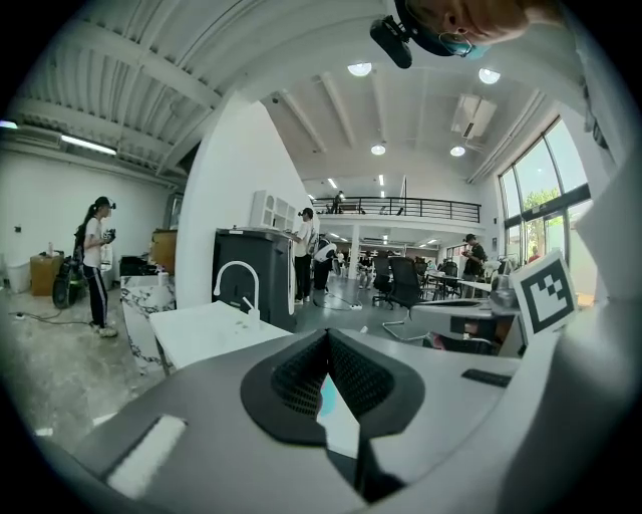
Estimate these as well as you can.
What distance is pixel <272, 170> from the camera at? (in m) 2.66
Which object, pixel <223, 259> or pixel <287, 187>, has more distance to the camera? pixel <287, 187>
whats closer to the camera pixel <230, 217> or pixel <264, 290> pixel <264, 290>
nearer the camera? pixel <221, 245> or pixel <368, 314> pixel <221, 245>
